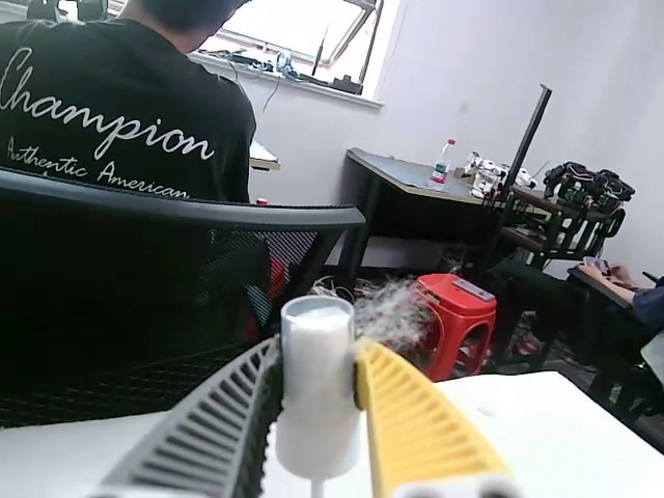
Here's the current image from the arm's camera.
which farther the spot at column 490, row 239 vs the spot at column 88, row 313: the spot at column 490, row 239
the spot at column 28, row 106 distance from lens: 642 millimetres
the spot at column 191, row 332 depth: 589 millimetres
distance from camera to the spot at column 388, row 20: 2207 millimetres
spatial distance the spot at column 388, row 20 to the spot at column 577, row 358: 1679 millimetres
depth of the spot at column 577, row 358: 1703 millimetres
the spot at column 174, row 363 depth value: 616 millimetres
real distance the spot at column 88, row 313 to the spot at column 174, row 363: 145 millimetres
